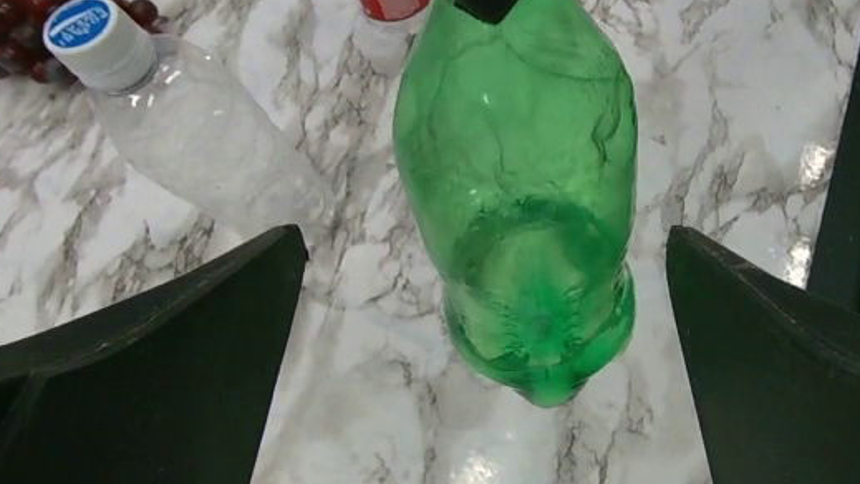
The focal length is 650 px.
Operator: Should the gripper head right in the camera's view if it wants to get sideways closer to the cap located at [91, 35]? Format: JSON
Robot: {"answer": "no"}
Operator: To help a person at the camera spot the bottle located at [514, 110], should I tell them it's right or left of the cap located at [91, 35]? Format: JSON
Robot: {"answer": "right"}
